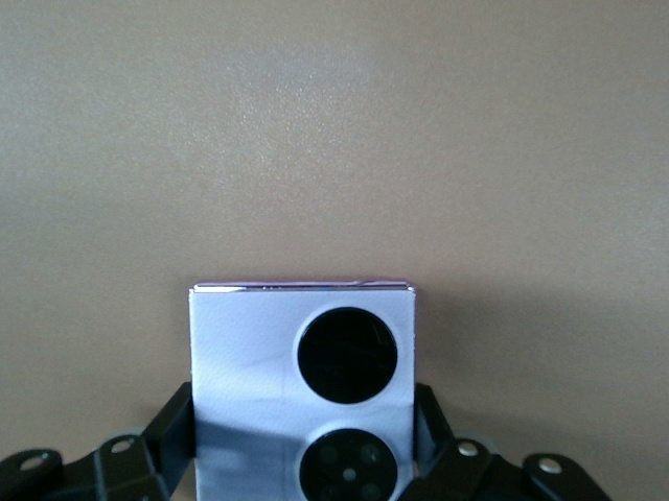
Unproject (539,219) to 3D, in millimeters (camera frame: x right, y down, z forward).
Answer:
(73, -12, 144)

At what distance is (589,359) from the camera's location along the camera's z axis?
5.75 inches

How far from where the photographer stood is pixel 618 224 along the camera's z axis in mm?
143

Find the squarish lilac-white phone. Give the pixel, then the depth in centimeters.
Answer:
(251, 356), 13.1 centimeters

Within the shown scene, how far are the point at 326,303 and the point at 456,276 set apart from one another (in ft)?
0.16

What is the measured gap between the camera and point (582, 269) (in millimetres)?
144

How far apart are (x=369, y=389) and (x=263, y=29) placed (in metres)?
0.13

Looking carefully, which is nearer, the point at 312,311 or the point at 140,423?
the point at 312,311

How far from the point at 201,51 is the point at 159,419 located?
127 millimetres

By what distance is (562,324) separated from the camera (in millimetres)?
146

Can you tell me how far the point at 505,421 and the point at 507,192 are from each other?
0.08 metres

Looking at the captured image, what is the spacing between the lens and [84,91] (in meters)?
0.15

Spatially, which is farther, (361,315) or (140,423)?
(140,423)

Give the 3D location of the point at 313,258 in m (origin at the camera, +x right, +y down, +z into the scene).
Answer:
(-0.009, 0.002, 0.148)

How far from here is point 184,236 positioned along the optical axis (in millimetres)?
149

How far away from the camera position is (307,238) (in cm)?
14.8

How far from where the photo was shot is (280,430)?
133mm
